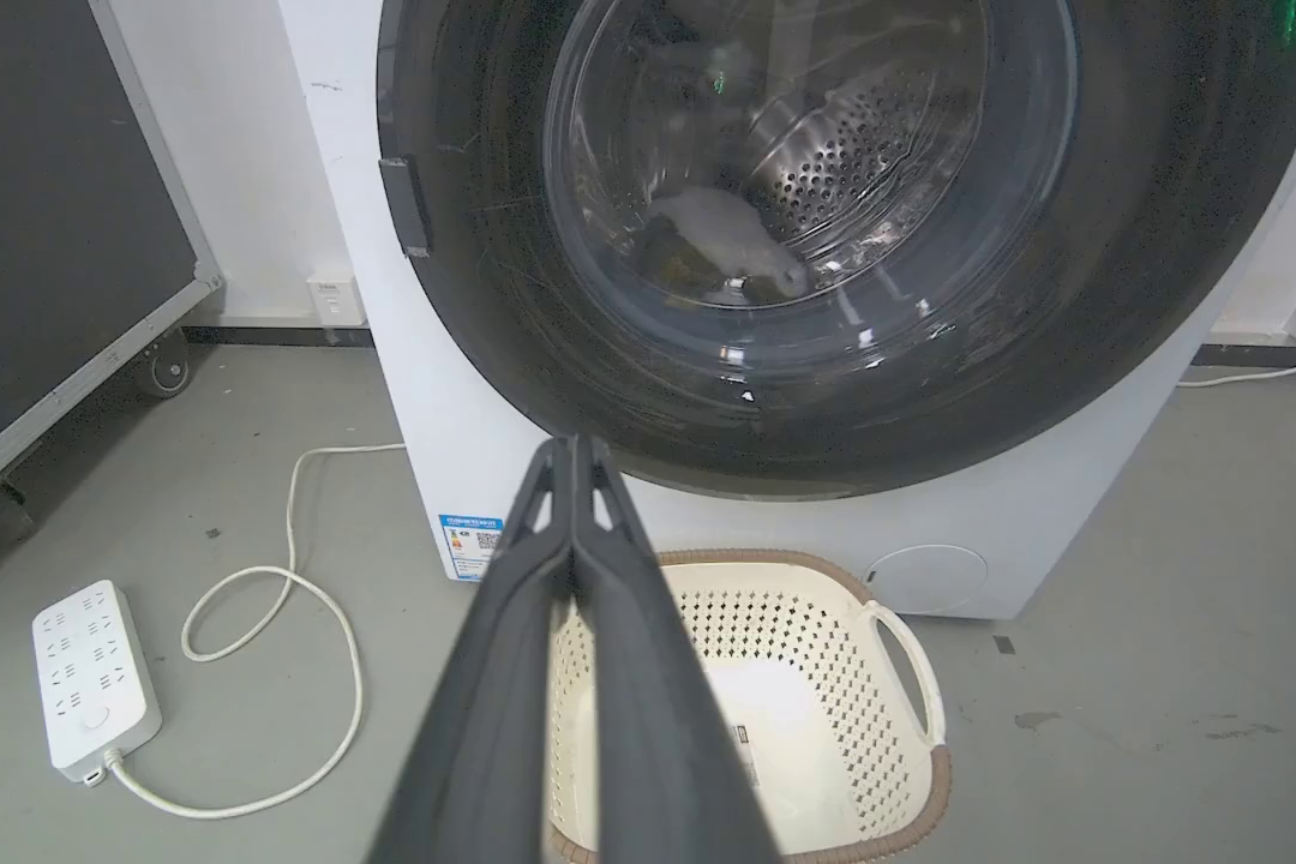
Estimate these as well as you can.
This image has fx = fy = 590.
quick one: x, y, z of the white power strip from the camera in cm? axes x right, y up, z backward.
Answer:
(-54.0, -27.1, -62.2)
